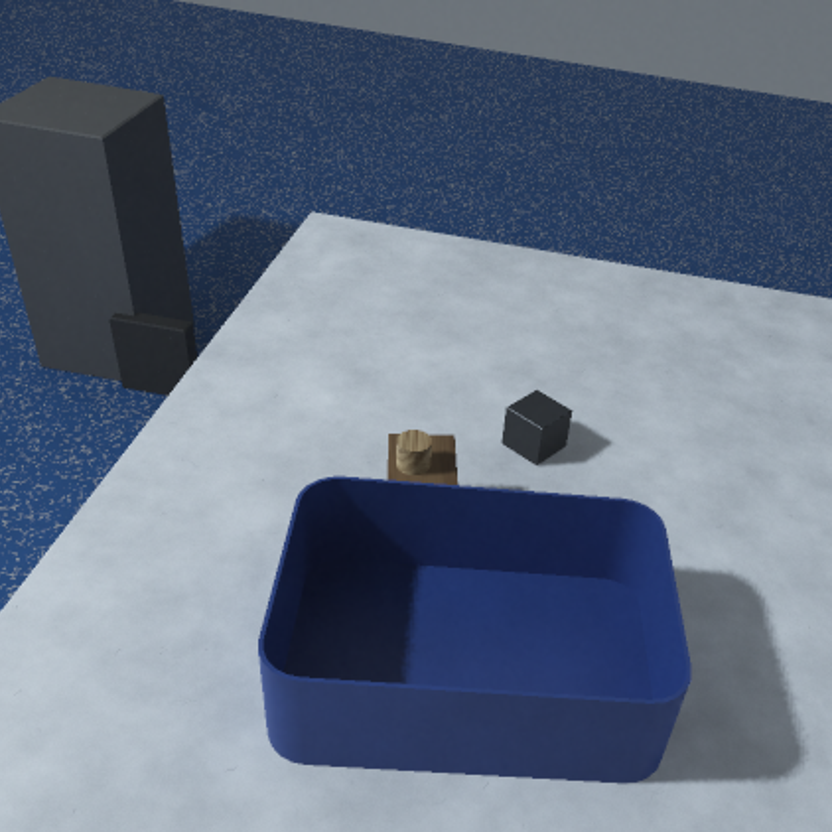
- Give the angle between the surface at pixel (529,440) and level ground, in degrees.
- 89 deg
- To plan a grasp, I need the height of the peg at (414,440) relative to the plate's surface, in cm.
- 2.2 cm
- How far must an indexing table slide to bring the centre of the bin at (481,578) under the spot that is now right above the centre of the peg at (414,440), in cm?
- 13.6 cm
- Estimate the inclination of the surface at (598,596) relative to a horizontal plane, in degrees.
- 0 deg
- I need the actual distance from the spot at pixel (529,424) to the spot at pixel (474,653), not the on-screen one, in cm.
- 21.5 cm
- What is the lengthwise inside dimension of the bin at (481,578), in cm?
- 23.5 cm
